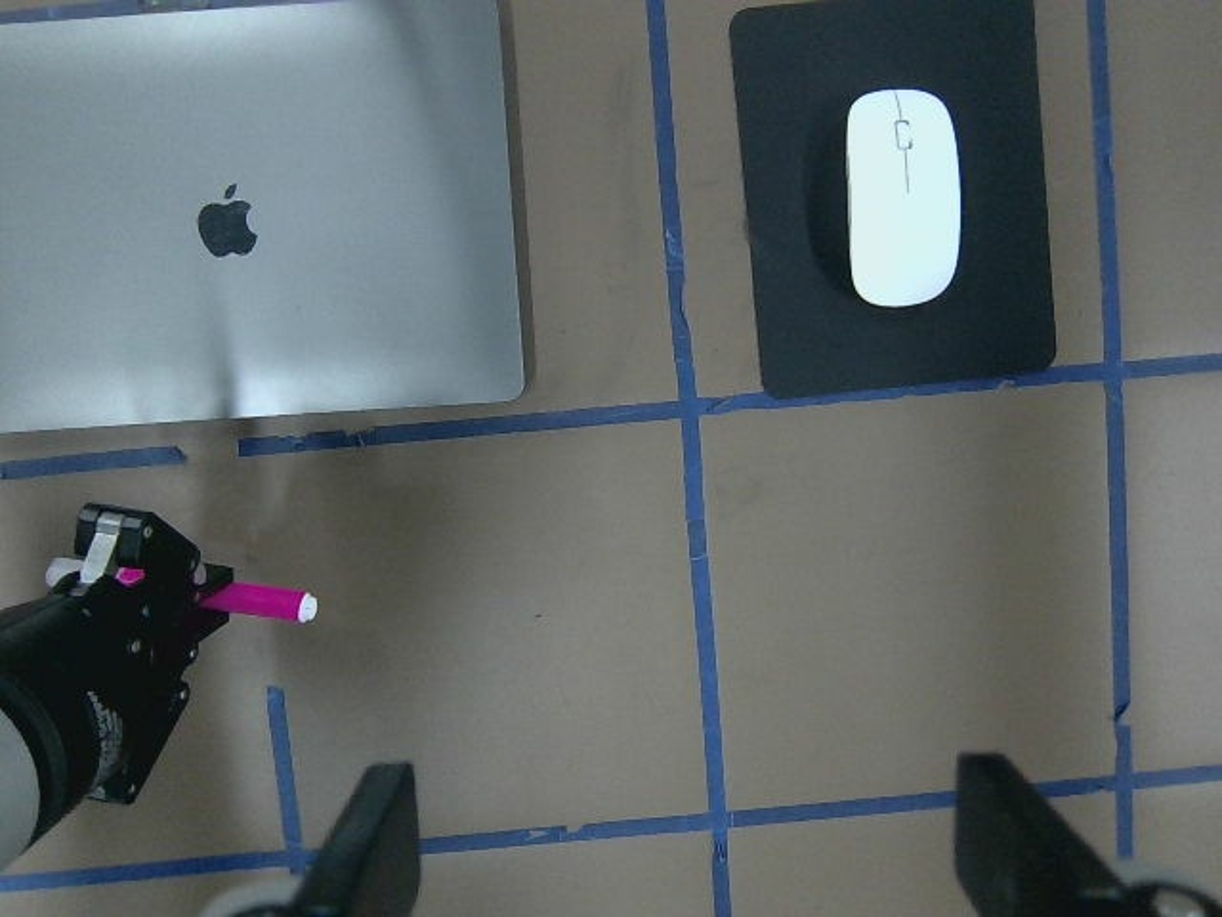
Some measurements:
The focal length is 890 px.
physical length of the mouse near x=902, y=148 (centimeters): 11
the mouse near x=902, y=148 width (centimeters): 6
